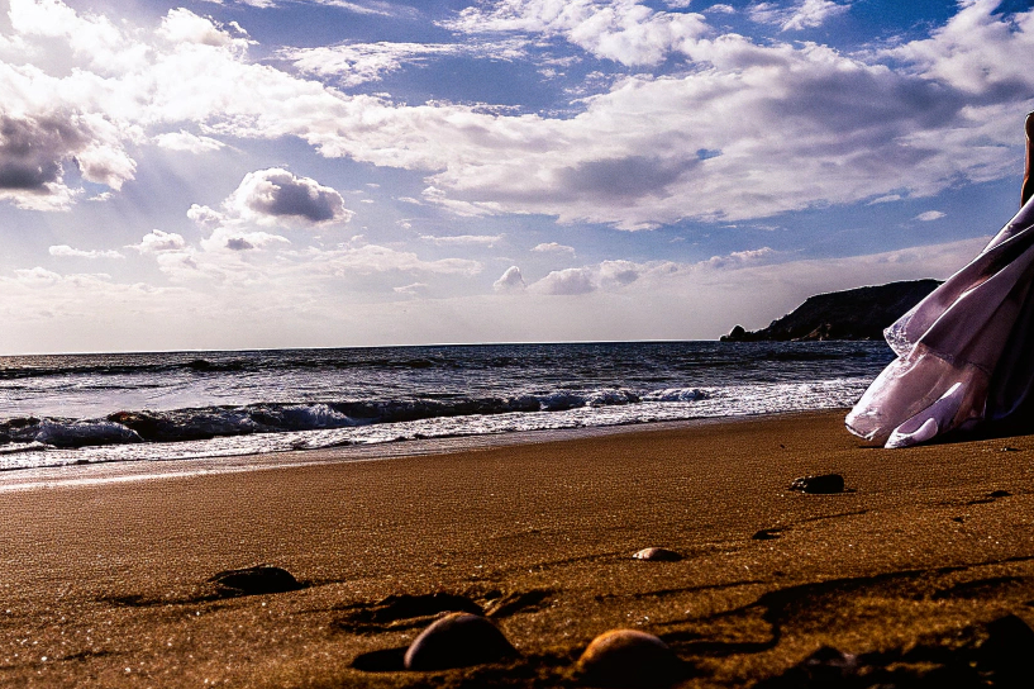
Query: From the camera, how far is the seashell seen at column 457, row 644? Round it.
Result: 42 cm.
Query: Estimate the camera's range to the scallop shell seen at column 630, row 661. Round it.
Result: I'd say 38 cm.
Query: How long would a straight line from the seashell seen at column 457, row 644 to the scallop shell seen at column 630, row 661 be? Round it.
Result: Around 7 cm.
